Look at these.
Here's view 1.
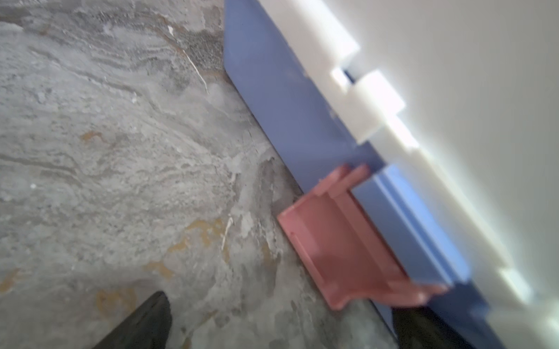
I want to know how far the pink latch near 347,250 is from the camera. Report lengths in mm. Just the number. 93
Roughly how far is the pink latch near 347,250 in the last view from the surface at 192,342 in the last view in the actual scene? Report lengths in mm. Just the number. 74
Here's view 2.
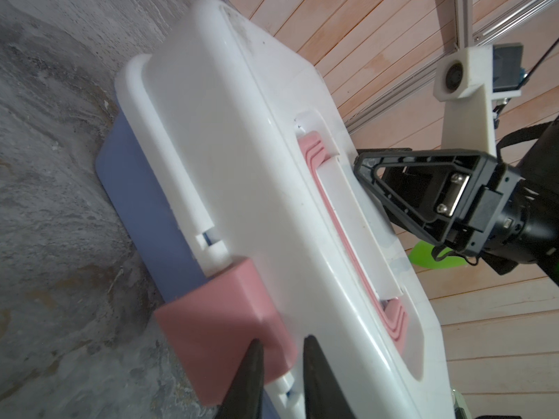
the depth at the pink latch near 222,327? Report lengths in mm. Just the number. 101
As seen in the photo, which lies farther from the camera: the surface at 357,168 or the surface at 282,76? surface at 357,168
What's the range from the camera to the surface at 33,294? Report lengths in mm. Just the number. 117
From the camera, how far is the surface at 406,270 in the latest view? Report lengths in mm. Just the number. 181
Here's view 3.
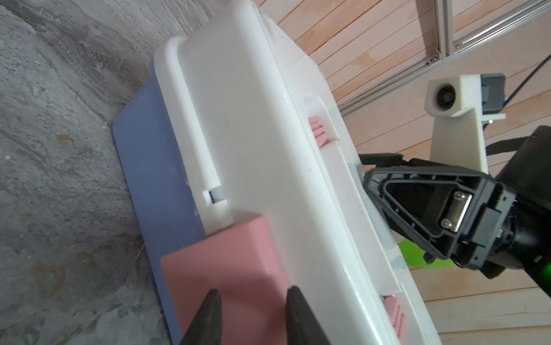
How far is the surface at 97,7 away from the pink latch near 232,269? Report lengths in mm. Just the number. 236
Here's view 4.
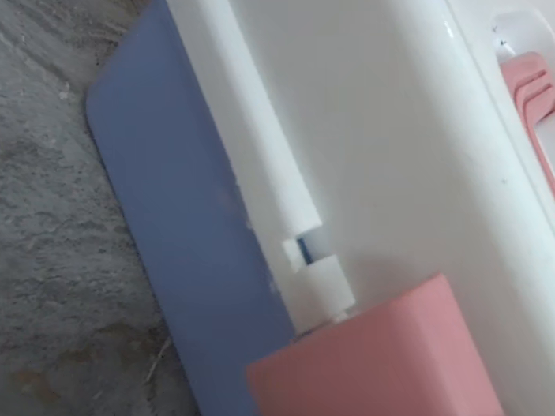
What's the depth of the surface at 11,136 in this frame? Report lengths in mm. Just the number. 188
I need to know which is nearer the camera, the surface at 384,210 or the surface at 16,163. surface at 384,210
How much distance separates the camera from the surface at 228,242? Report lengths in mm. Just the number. 158
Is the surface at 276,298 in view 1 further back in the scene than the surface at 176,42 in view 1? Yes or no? no
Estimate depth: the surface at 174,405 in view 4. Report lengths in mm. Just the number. 183
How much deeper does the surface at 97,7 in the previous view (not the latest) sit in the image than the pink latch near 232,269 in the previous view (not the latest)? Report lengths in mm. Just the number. 91
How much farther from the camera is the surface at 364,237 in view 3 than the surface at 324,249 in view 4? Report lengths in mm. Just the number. 32
